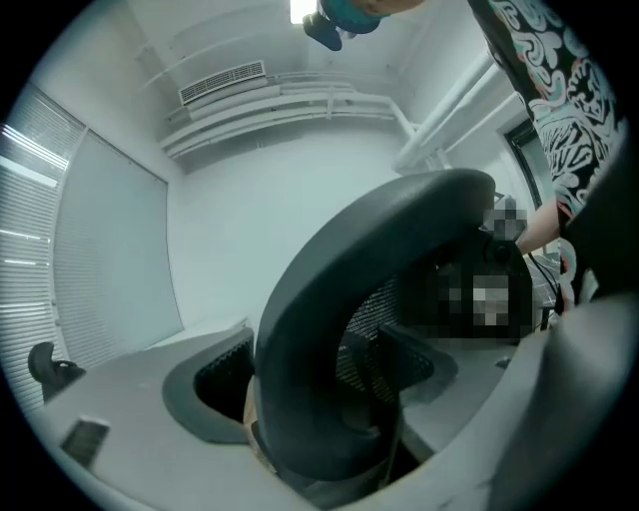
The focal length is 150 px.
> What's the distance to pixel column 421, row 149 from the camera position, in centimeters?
About 126.9cm from the camera.
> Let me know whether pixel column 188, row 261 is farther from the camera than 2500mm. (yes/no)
no
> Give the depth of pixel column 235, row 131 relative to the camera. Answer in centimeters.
It's 128.9cm away.
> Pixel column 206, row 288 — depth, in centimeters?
About 141.0cm.
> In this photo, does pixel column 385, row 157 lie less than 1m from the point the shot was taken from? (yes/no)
no
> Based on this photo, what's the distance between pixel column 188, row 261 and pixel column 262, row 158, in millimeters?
Around 1508mm.
